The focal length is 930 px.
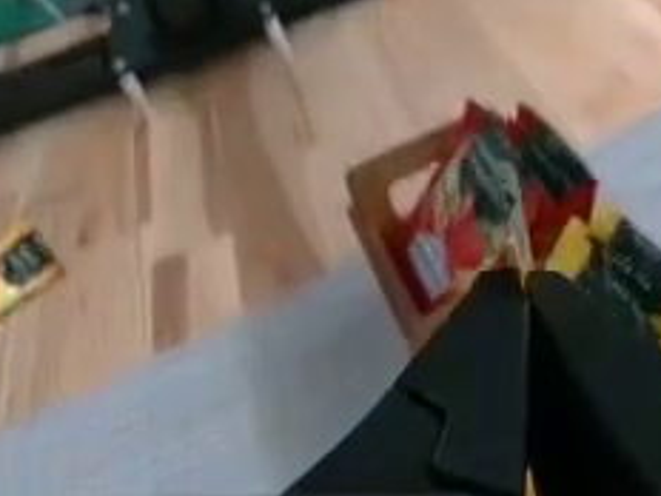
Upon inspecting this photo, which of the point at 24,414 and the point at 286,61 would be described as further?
the point at 286,61

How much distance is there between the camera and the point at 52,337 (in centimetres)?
47.4

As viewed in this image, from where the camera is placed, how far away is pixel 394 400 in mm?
74

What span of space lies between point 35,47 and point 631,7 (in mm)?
506

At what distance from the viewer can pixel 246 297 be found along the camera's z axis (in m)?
0.444

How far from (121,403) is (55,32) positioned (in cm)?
48.3

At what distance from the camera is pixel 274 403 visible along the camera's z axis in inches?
15.17

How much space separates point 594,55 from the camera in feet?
1.625

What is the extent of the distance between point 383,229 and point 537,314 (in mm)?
278

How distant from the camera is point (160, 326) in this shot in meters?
0.450

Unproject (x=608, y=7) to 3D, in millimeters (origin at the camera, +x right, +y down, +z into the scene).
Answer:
(167, -144, 530)

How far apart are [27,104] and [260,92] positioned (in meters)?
0.183

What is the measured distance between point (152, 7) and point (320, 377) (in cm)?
37.1

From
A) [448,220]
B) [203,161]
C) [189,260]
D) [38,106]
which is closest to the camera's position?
[448,220]

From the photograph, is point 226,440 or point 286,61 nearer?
point 226,440

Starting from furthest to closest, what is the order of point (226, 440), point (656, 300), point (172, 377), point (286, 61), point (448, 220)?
point (286, 61) → point (172, 377) → point (226, 440) → point (448, 220) → point (656, 300)

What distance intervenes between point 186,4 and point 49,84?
11.3cm

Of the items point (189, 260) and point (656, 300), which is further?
point (189, 260)

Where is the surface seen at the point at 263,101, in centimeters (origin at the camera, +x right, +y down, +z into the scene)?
(-4.1, -9.3, 58.8)

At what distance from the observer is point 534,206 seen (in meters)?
0.313

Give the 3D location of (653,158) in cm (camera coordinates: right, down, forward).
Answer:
(14.9, -4.1, 41.1)

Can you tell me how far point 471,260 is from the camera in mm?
332

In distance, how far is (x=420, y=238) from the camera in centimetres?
36.1
